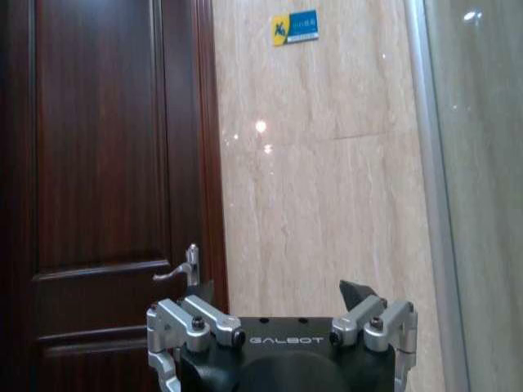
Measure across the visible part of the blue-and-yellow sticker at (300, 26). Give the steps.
Actual span ≈ 12.1 cm
Opposite edges: (272, 31), (317, 24)
Span in the image = √((317 - 272)² + (31 - 24)²) = 46 px
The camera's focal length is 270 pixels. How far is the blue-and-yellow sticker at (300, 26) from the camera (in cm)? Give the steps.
Depth = focal length × actual span / span in the image = 270 × 12.1 / 46 = 71.0 cm
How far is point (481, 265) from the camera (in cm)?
59.5
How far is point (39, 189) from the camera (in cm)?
85.1
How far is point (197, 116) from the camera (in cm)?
71.0
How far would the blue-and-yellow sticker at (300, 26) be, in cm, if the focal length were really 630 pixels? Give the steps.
Depth = focal length × actual span / span in the image = 630 × 12.1 / 46 = 165.7 cm
